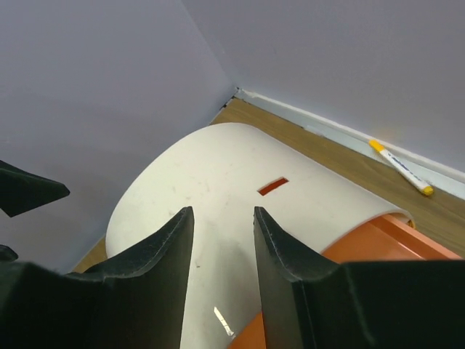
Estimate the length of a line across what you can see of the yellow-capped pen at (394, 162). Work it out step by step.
True size: about 12.0 cm
Edges: (368, 141), (431, 193)
Size in the image = sqrt((431 - 368)^2 + (193 - 141)^2) = 82 px
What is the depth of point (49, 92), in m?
0.497
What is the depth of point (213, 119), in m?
0.666
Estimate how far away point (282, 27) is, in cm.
40.7
